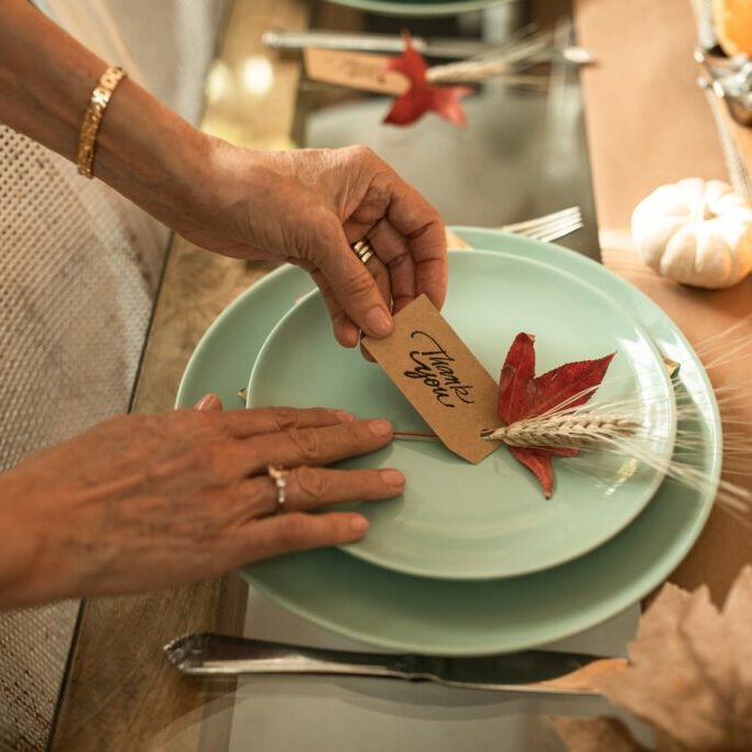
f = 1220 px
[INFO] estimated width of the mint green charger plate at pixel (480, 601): 24.2 cm
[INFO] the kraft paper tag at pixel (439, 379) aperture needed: 3.8 cm
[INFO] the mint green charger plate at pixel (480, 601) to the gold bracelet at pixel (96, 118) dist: 30.9 cm
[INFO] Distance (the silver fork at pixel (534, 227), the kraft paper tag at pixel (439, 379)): 19.2 cm
